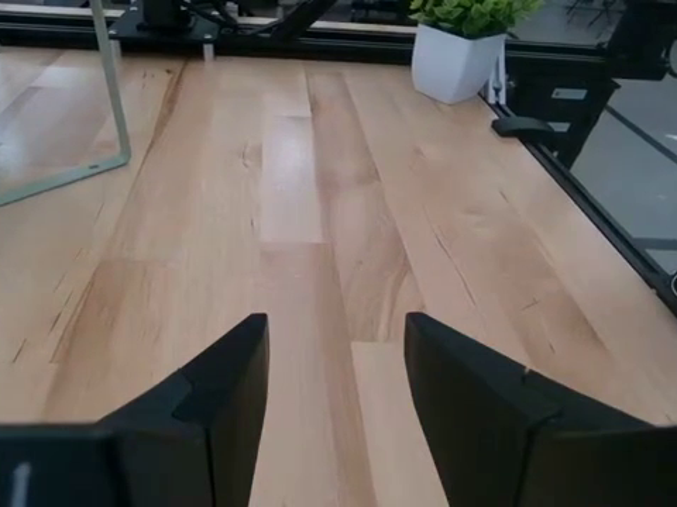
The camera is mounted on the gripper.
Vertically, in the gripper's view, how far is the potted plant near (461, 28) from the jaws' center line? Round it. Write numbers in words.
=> Up: eleven centimetres
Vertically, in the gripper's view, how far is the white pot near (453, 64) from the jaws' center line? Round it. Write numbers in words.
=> Up: eight centimetres
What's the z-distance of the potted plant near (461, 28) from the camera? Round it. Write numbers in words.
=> Forty-three centimetres
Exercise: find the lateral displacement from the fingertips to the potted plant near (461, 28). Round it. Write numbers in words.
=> Right: fourteen centimetres
